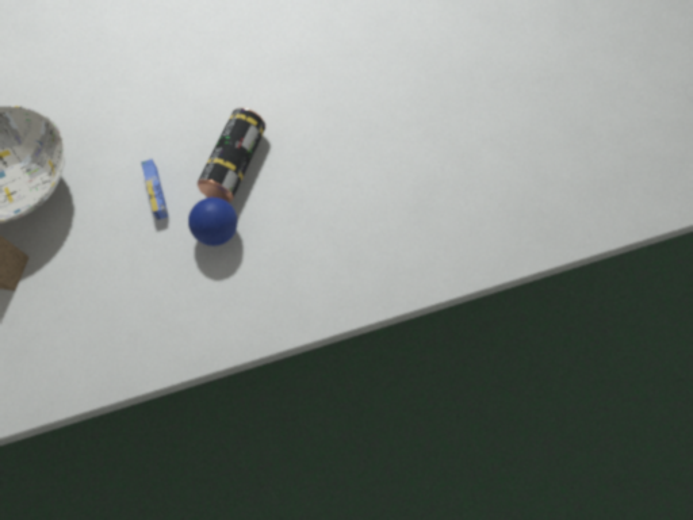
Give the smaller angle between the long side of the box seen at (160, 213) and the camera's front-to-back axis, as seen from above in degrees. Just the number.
21
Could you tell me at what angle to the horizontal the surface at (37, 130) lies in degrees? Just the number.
54
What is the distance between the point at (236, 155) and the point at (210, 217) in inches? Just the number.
4
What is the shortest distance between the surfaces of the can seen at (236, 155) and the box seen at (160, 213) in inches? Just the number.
2
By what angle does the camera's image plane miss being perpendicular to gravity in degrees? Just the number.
23
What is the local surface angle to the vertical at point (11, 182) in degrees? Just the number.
90
